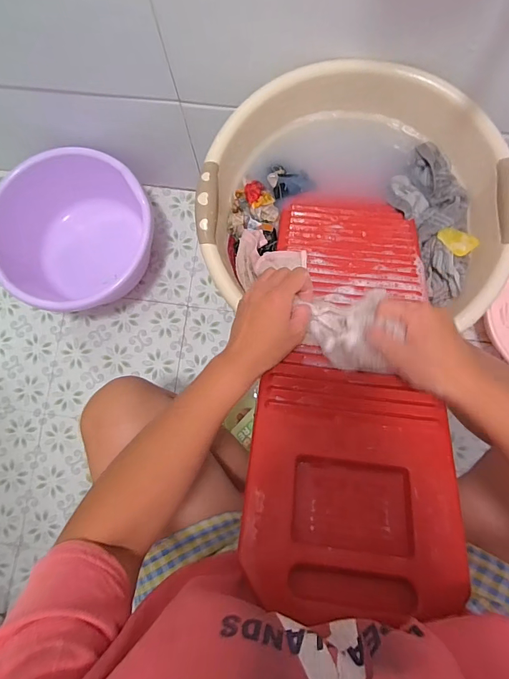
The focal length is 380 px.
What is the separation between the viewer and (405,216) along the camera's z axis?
1.835 ft

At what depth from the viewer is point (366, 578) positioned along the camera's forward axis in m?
0.32

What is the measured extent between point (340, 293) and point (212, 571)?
332 mm

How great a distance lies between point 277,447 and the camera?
1.221 ft

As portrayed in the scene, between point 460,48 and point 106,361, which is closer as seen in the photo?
point 460,48

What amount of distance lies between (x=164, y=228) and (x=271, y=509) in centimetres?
78.4

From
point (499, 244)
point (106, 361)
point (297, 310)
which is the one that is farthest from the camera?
point (106, 361)

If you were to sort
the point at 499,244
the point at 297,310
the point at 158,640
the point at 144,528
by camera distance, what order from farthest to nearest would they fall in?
the point at 499,244 > the point at 297,310 > the point at 144,528 > the point at 158,640

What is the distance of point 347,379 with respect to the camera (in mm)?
415

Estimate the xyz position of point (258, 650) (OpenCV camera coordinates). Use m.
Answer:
(0.003, 0.201, 0.245)

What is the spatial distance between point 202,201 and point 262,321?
8.72 inches

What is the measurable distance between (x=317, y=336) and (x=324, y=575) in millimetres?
225

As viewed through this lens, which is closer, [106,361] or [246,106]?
[246,106]

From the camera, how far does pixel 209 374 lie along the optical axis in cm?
37.7

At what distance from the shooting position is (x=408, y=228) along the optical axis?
1.815 feet

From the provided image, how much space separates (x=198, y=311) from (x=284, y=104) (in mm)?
503

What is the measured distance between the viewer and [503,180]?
0.50m

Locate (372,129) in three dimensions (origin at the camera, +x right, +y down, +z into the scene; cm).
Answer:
(18.2, -32.4, 58.5)

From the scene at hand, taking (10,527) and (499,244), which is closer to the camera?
(499,244)

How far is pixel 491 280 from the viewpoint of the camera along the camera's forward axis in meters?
0.49

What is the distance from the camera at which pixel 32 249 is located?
86.7 cm

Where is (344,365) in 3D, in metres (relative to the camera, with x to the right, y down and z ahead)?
(0.095, 0.027, 0.401)

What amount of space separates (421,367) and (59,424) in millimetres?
867
